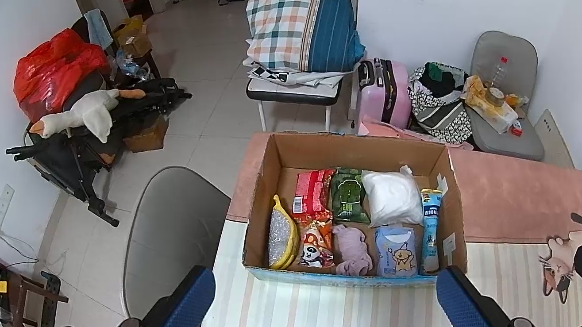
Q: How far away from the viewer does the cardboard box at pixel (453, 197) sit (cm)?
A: 42.0 centimetres
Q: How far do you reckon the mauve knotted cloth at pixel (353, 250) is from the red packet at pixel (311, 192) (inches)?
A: 5.0 inches
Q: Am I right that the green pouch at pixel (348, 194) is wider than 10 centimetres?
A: no
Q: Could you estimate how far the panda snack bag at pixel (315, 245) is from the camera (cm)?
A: 41.7 centimetres
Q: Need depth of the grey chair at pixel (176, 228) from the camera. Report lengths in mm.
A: 450 millimetres
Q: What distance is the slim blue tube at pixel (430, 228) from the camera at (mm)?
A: 441 millimetres
